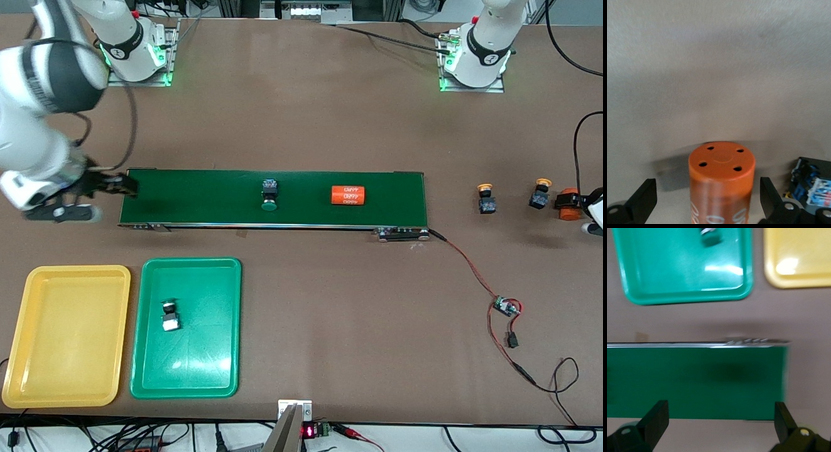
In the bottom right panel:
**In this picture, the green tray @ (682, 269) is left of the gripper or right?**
Left, no doubt.

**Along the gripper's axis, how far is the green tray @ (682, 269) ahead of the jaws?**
Looks like 219 mm.

